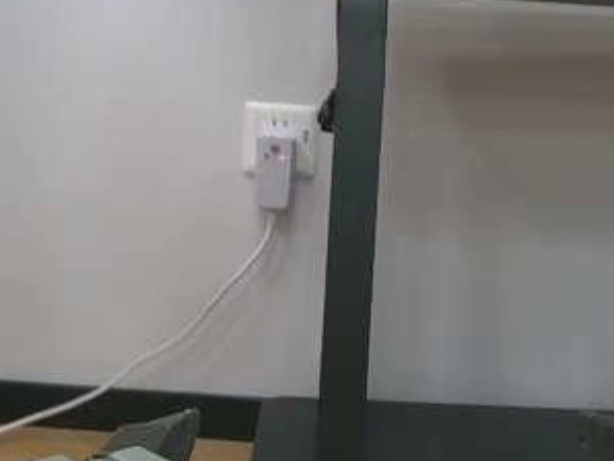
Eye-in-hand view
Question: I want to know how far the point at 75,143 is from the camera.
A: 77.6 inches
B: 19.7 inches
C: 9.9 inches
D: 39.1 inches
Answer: D

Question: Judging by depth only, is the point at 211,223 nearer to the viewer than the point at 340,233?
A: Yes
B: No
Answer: B

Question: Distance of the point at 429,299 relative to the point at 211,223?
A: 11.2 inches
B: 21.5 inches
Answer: A

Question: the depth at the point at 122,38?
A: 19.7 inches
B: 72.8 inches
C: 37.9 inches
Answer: C

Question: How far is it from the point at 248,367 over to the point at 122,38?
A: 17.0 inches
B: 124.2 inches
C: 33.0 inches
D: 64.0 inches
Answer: A

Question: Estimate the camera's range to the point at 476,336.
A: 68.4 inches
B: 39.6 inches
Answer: B

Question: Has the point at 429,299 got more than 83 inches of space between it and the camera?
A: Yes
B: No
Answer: B

